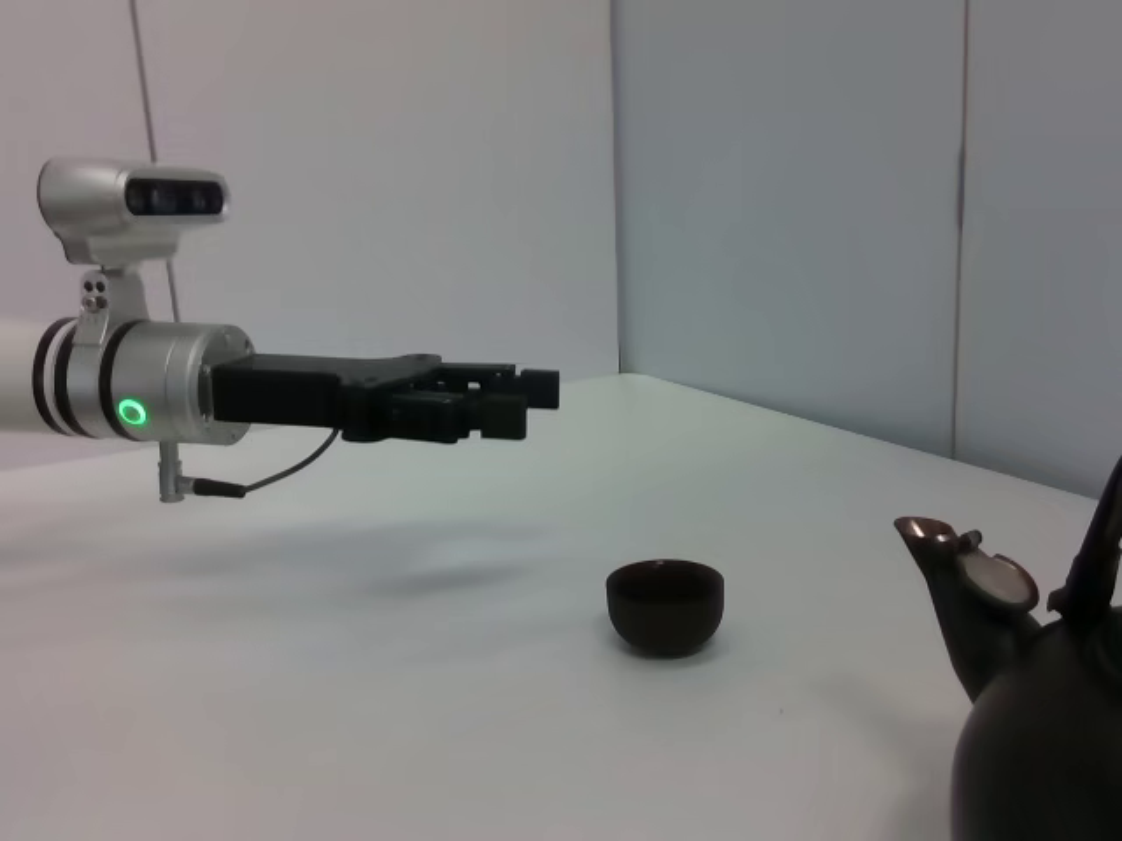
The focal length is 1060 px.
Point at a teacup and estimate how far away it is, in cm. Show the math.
Pixel: (665, 605)
Endpoints: (609, 608), (723, 608)
Apparent span = 723 − 609 = 114 px
Actual span ≈ 4.8 cm
Depth = focal length × actual span / apparent span = 1060 × 4.8 / 114 = 44.6 cm
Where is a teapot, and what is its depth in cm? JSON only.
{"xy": [1033, 745], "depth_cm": 25.9}
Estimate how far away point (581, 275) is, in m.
0.98
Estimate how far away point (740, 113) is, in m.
0.83
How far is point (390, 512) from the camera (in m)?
0.65
